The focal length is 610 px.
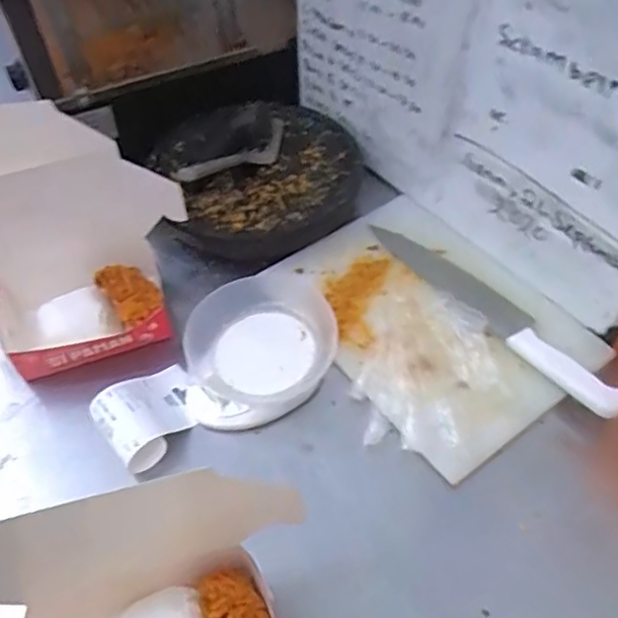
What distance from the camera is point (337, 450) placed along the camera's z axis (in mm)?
620

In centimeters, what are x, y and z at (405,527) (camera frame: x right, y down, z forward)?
(9.0, 20.4, 57.2)

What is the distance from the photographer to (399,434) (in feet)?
1.994

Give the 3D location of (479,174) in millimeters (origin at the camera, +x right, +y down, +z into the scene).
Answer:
(201, -158, 722)

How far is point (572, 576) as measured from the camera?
548mm

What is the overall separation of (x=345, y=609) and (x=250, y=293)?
0.329m

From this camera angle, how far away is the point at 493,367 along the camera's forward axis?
2.038ft

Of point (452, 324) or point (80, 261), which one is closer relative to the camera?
point (452, 324)

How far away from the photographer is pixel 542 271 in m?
0.714

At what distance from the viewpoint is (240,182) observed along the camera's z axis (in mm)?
825

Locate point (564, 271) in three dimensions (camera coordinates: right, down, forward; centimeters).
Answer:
(28.6, -4.2, 68.5)

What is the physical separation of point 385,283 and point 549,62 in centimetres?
29.2

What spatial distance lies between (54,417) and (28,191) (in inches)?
9.76

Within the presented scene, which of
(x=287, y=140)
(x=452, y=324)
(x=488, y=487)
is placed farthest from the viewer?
(x=287, y=140)

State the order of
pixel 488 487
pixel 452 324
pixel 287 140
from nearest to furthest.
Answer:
1. pixel 488 487
2. pixel 452 324
3. pixel 287 140

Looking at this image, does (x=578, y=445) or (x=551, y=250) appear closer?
(x=578, y=445)

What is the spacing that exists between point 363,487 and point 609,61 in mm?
448

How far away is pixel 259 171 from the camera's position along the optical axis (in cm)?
83.5

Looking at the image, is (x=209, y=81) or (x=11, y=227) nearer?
(x=11, y=227)

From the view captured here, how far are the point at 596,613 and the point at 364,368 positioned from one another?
0.301 metres

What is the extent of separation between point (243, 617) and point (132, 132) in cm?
66.1

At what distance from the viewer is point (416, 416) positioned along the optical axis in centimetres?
60.7

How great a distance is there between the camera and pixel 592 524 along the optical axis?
0.579 metres
